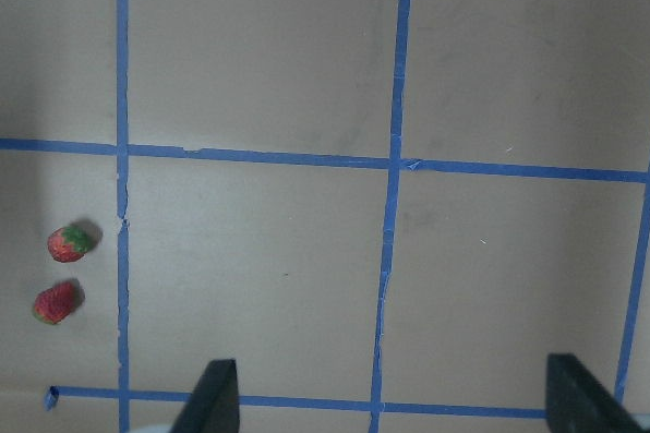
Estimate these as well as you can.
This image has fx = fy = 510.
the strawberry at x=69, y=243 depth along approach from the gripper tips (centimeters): 27.4
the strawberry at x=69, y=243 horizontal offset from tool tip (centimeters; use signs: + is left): 25.8
